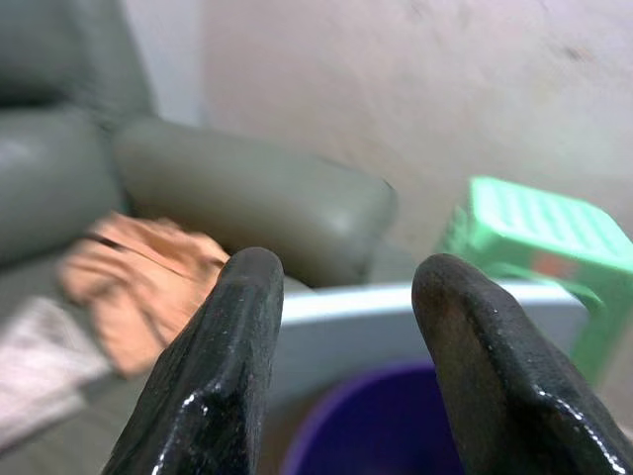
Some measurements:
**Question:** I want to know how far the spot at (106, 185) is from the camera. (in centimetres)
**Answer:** 80.4

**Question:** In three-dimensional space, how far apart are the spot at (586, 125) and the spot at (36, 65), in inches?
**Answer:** 42.6

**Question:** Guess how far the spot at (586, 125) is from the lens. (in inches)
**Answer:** 31.2

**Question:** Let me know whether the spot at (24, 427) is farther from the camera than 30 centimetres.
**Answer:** yes

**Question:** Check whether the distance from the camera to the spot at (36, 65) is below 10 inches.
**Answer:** no

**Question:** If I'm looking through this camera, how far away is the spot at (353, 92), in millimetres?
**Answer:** 998

